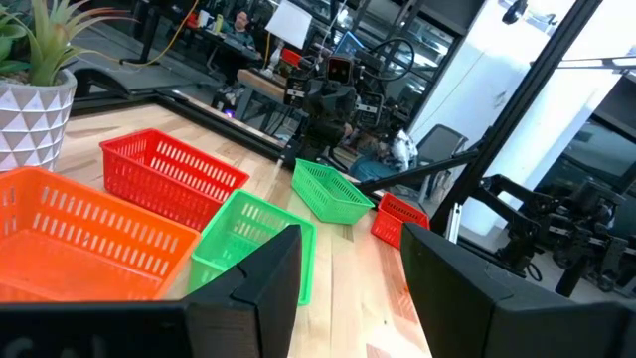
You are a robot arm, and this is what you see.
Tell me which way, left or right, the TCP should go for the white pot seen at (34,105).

left

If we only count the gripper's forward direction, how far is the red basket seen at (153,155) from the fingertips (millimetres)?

342

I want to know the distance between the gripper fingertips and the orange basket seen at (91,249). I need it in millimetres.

276

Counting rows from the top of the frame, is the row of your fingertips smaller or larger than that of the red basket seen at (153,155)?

larger

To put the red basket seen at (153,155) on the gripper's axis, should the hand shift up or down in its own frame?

down

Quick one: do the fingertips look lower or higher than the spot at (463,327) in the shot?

higher

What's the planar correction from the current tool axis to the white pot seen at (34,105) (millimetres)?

left 233 and up 27

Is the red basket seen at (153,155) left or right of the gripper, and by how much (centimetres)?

left 24.9

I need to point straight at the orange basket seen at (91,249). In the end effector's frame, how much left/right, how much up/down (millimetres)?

left 213 and down 96

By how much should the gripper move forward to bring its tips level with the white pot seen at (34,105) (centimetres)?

15.5

